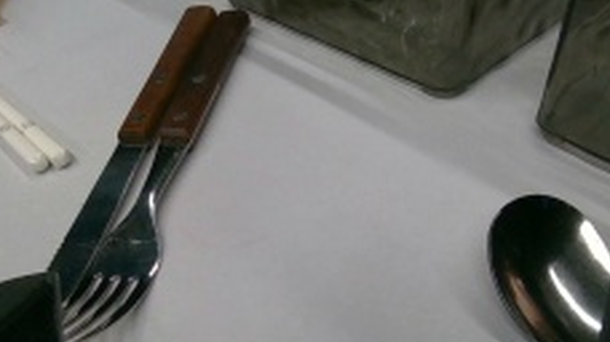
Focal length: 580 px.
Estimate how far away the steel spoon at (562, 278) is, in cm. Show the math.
Real size ~ 3.1 cm
Endpoints: (507, 306), (608, 256)
Apparent size = sqrt((608 - 507)**2 + (306 - 256)**2) = 113 px
Distance = focal length * real size / apparent size = 580 * 3.1 / 113 = 15.9 cm
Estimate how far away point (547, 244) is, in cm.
15.7
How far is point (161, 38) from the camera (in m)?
0.299
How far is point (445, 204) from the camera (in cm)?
19.5
